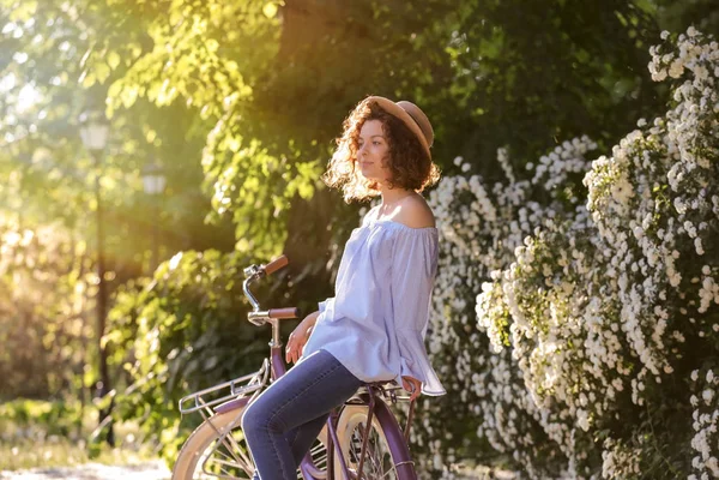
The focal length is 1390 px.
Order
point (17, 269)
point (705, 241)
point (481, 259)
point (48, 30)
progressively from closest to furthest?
1. point (705, 241)
2. point (481, 259)
3. point (48, 30)
4. point (17, 269)

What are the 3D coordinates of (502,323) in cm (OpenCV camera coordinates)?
(82, 47, 791)

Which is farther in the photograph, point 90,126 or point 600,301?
point 90,126

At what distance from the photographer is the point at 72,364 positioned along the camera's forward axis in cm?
2866

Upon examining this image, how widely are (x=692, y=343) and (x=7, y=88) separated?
13.9m

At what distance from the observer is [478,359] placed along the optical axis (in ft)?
29.3

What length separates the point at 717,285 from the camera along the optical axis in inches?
263

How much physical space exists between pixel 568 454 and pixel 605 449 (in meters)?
0.39

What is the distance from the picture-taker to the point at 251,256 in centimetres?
1077

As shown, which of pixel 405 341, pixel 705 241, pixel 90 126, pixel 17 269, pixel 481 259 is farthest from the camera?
pixel 17 269

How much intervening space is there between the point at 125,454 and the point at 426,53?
7.02 m

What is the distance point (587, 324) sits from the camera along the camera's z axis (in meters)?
7.31

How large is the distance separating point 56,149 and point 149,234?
7.70 ft

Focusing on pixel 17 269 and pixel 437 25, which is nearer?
pixel 437 25

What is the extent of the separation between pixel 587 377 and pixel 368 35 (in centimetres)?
366

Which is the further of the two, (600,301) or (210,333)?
(210,333)

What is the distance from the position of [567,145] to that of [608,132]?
1.25m

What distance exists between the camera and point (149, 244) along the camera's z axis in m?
24.4

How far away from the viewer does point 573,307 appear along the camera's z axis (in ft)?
24.9

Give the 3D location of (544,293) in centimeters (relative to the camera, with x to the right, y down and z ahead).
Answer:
(103, 30, 771)

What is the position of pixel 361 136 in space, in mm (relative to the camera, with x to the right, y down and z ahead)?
(7, -384, 5133)

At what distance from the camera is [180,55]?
10.6m

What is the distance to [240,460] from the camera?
6027 mm
